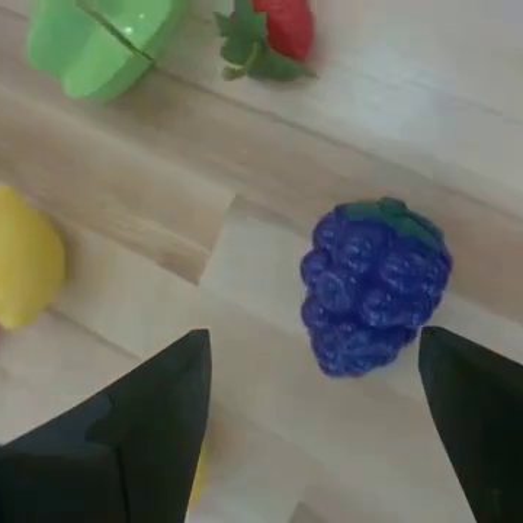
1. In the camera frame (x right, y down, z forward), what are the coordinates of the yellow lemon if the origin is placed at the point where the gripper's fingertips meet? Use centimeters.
(-11.7, -2.0, 8.2)
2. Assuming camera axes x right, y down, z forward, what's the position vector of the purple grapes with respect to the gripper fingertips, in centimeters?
(2.1, -1.2, 3.4)
